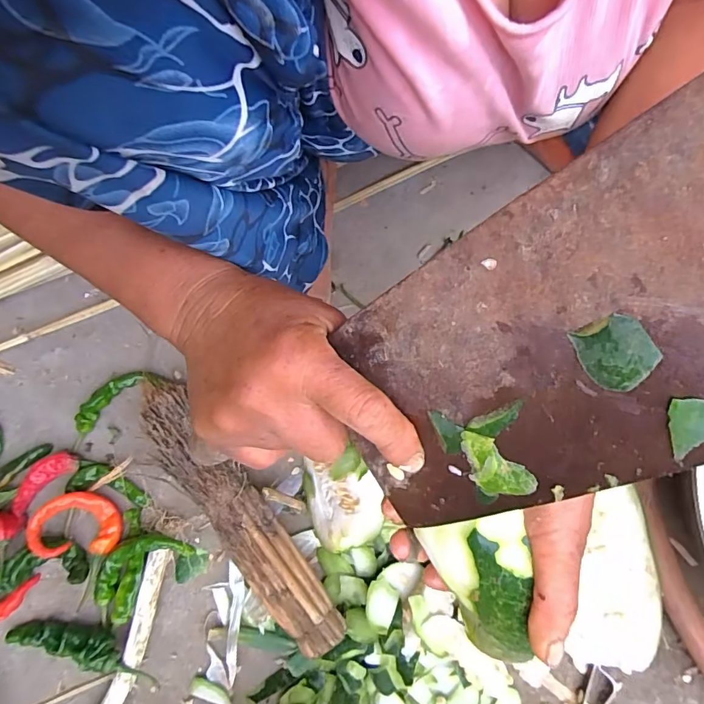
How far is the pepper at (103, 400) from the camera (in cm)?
43.6
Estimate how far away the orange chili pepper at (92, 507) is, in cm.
40.1
